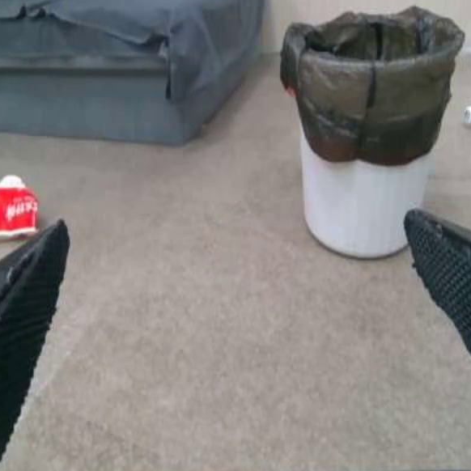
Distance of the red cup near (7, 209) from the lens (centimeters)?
81.4 centimeters, roughly.

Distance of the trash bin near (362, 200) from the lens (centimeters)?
62.0 centimeters, roughly.

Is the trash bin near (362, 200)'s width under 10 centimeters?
No.

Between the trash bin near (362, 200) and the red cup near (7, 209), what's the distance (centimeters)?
Close to 67.7 centimeters.

